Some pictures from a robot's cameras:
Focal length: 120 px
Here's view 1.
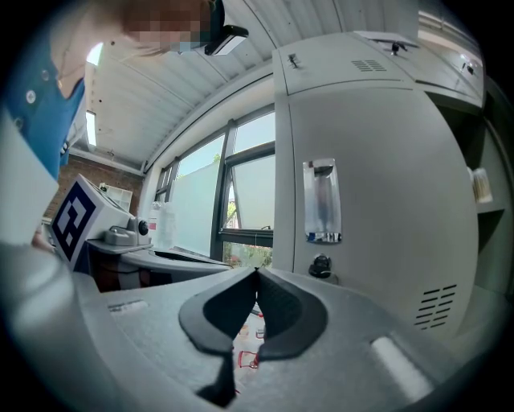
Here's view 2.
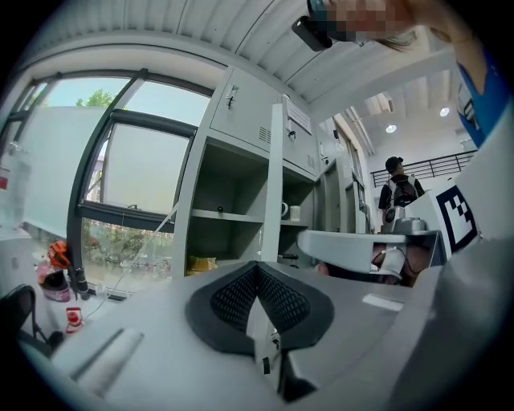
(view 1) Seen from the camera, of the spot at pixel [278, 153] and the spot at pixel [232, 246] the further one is the spot at pixel [232, 246].
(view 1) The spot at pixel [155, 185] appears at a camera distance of two hundred seventy-two centimetres.
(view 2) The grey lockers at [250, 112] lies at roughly forty-one centimetres from the camera.
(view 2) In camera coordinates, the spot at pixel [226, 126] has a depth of thirty-five centimetres.
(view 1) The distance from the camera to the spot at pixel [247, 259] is one hundred twenty-one centimetres.
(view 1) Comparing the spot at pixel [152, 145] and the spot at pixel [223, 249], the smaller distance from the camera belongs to the spot at pixel [223, 249].
